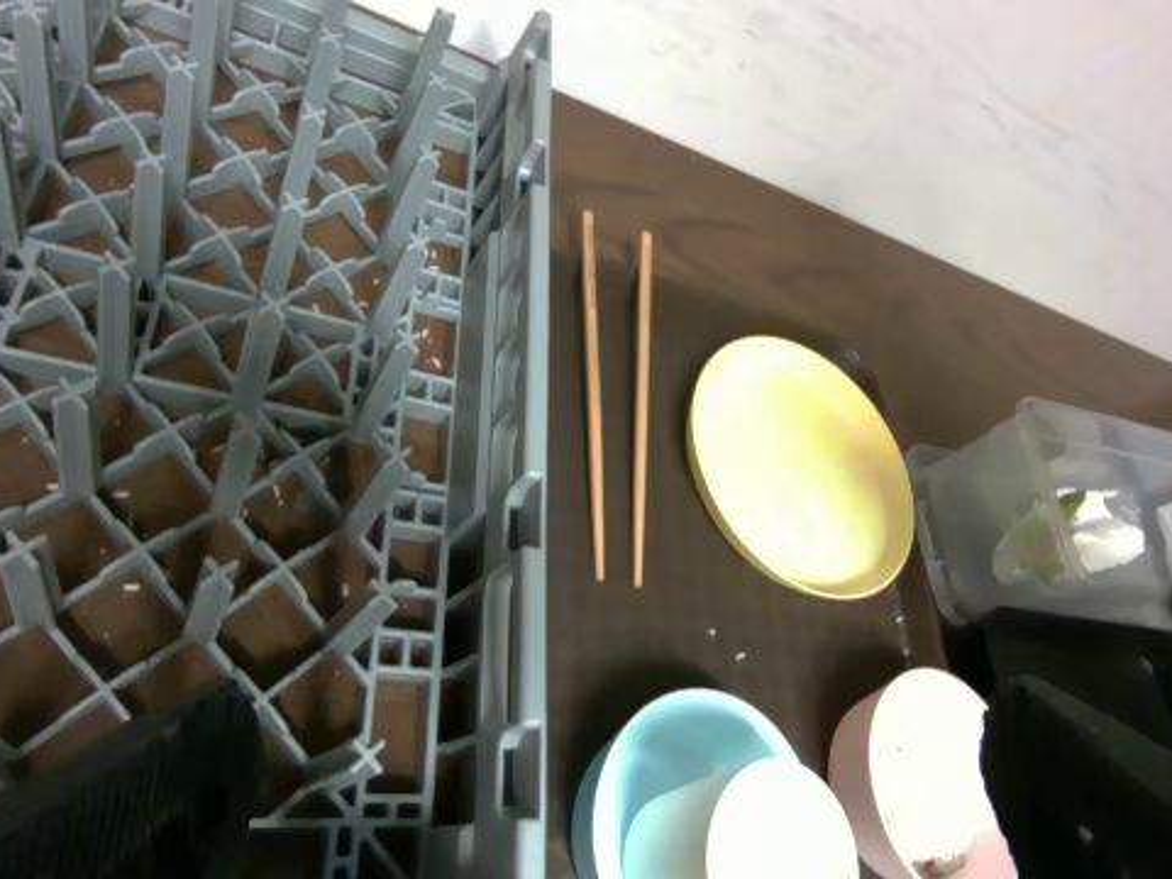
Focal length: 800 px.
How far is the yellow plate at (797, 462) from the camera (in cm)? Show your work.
True size ≈ 18.3 cm
Opposite edges: (720, 352), (879, 590)
Size in the image = sqrt((879 - 720)^2 + (590 - 352)^2) = 286 px
Depth = focal length * true size / size in the image = 800 * 18.3 / 286 = 51.2 cm
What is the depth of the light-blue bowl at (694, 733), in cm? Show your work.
True size ≈ 10.1 cm
Opposite edges: (573, 833), (754, 708)
Size in the image = sqrt((754 - 573)^2 + (833 - 708)^2) = 220 px
Depth = focal length * true size / size in the image = 800 * 10.1 / 220 = 36.7 cm
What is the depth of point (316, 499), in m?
0.357
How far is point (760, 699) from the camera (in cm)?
44.2
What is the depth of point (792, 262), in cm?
63.7
